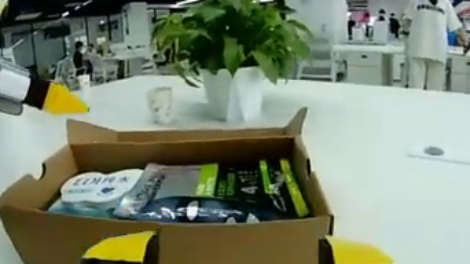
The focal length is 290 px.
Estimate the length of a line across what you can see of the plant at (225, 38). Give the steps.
Real size ≈ 37.8 cm
Edge pixels: (154, 42), (311, 34)
Size in pixels = √((311 − 154)² + (42 − 34)²) = 157 px
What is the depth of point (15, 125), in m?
0.78
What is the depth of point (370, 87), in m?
1.00
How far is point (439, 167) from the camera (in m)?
0.37
